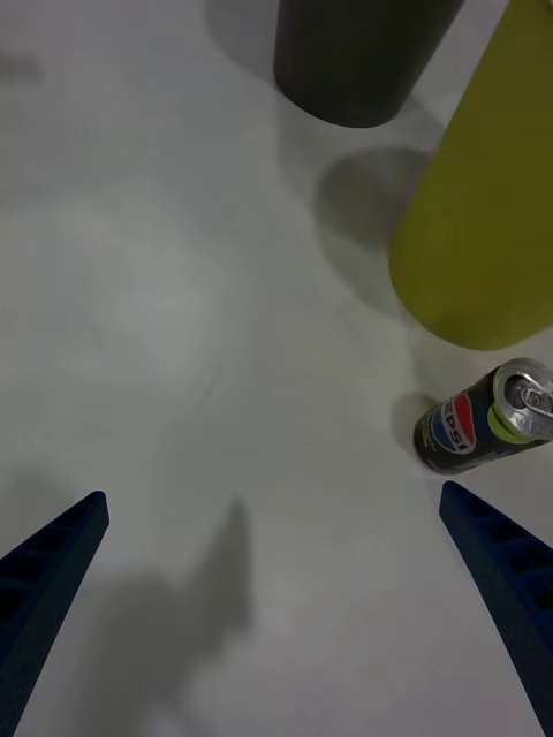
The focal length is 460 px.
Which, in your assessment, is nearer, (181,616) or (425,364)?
(181,616)

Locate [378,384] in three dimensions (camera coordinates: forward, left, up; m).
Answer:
(0.366, -0.086, -0.010)

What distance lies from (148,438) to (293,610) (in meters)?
0.146

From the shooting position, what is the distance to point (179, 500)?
29.6cm

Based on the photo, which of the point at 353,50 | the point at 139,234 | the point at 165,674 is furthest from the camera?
the point at 353,50

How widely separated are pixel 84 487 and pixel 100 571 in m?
0.052

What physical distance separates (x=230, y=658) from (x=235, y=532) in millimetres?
71

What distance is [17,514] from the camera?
0.270 meters

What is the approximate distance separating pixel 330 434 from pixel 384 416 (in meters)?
0.049

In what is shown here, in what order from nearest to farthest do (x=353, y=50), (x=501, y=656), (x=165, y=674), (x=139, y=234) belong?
(x=165, y=674) < (x=501, y=656) < (x=139, y=234) < (x=353, y=50)

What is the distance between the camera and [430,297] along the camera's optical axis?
1.229ft

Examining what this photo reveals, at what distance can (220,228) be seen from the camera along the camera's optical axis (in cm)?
39.7

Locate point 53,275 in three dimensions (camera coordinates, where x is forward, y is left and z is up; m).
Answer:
(0.341, 0.165, 0.073)

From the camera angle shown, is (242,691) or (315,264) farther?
(315,264)

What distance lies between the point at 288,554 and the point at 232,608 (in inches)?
1.90

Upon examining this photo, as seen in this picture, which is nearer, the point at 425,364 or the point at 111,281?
the point at 111,281

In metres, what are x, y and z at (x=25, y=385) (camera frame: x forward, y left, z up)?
(0.302, 0.165, -0.009)

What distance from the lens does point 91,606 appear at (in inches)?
10.22

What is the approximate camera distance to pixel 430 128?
51.8 cm

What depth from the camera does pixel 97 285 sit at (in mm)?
346

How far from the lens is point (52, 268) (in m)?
0.343

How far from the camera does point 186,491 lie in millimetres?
299

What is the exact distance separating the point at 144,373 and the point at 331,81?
345 mm
